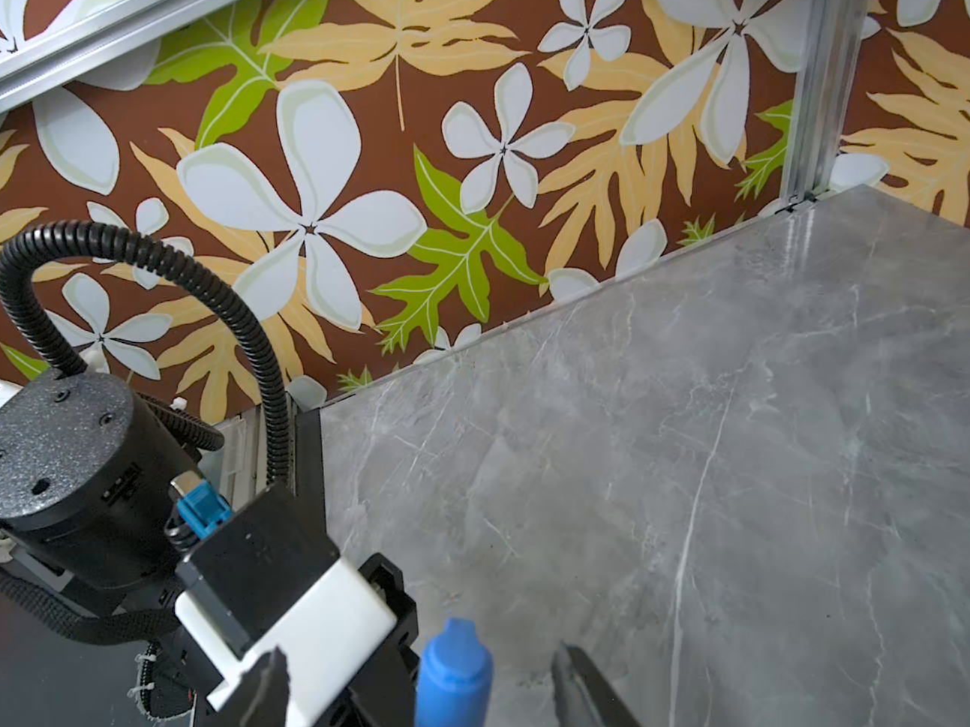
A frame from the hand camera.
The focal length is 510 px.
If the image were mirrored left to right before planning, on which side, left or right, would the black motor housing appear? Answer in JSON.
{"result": "right"}
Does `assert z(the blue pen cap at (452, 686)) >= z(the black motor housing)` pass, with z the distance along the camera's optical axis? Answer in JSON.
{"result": "no"}
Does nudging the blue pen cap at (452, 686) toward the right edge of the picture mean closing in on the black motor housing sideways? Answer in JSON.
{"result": "no"}
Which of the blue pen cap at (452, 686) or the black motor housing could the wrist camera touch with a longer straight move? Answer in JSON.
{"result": "the black motor housing"}
